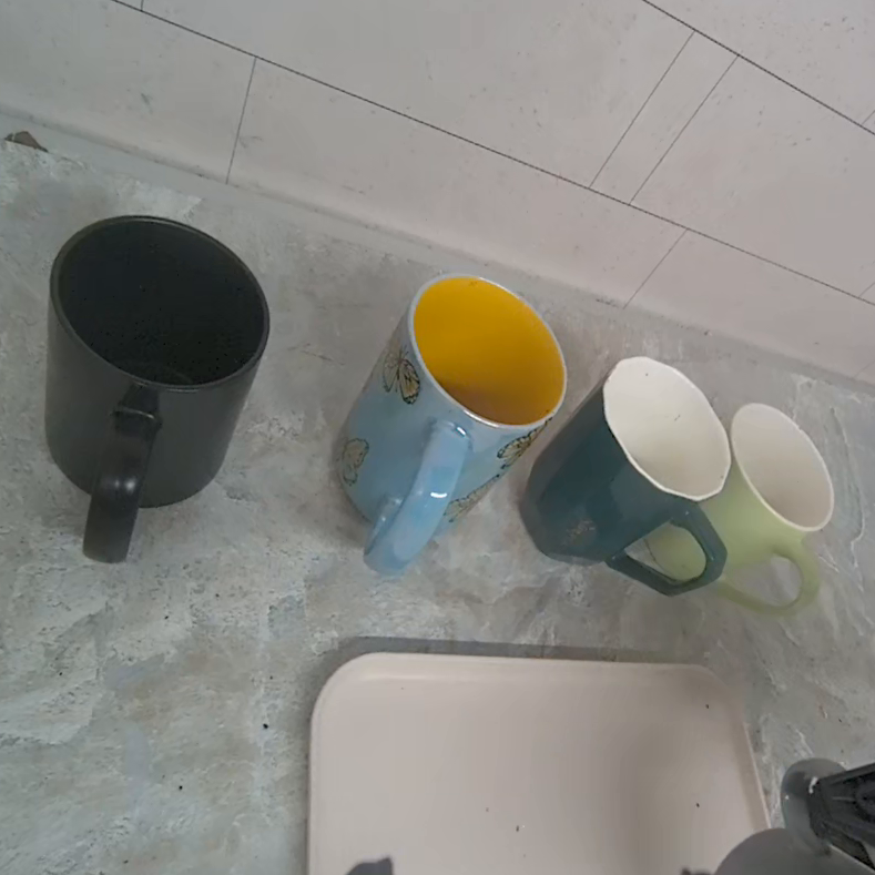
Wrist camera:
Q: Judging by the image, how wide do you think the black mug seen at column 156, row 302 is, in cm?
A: 7.5 cm.
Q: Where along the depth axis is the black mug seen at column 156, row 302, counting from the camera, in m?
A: 0.338 m.
